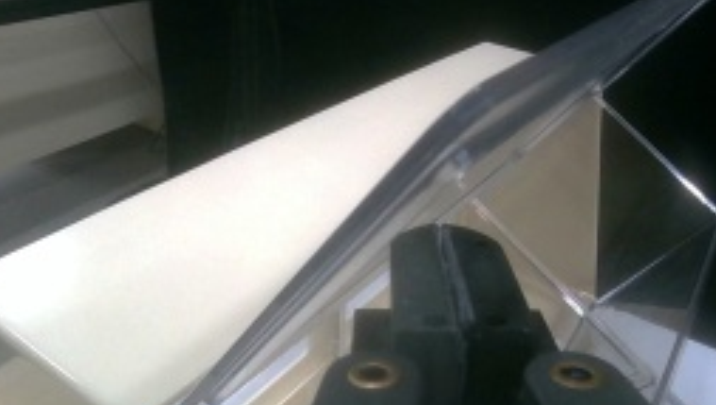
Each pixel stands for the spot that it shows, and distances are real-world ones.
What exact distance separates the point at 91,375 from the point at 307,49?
118.8cm

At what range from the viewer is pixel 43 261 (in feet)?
0.461

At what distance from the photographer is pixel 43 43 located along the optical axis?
1511 mm

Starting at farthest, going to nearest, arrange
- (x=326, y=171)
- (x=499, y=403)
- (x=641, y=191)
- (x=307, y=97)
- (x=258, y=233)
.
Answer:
(x=307, y=97), (x=641, y=191), (x=326, y=171), (x=258, y=233), (x=499, y=403)

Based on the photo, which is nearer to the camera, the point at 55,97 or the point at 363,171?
the point at 363,171

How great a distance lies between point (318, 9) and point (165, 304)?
113.0 centimetres

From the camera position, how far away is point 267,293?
0.135 metres

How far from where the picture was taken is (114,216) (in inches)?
6.18

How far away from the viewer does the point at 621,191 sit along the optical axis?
298 millimetres

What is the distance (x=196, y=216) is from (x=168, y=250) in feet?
0.051

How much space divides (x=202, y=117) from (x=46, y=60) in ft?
1.374

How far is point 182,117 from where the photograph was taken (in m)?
1.439

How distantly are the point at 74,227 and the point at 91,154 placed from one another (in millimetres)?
2103

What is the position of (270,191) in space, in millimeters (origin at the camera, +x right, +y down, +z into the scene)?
(-24, -3, 174)

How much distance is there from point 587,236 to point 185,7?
1.192 m

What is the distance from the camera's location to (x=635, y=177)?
0.953 feet

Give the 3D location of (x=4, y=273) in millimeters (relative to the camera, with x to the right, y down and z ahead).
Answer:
(-77, 16, 136)

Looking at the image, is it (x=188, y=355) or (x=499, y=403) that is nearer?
(x=499, y=403)

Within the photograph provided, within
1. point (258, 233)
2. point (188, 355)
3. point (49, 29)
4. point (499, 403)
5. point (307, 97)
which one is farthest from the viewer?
point (49, 29)

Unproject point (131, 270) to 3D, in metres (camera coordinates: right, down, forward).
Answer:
(-0.051, 0.016, 0.140)

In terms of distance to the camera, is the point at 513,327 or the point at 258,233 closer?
the point at 513,327

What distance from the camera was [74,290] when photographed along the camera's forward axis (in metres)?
0.133

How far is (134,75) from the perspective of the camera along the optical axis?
5.779 feet
